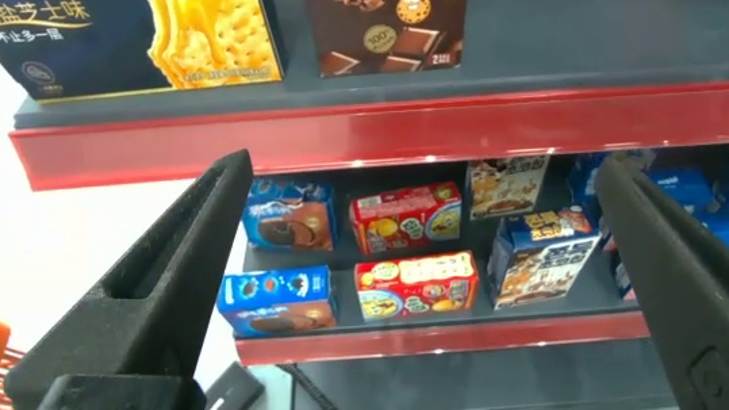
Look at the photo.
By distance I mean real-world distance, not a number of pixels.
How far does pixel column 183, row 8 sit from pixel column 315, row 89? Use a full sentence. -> As the crow flies, pixel column 315, row 89 to pixel column 183, row 8 is 8.5 centimetres.
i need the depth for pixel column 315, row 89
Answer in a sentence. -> The camera's distance to pixel column 315, row 89 comes out to 27.5 centimetres.
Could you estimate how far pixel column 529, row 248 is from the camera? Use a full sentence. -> From where the picture was taken, pixel column 529, row 248 is about 46.4 centimetres away.
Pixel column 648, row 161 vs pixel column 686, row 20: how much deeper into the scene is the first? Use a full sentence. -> From the viewpoint, pixel column 648, row 161 is farther than pixel column 686, row 20 by approximately 22.1 centimetres.
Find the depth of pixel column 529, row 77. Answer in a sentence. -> The camera's distance to pixel column 529, row 77 comes out to 26.5 centimetres.
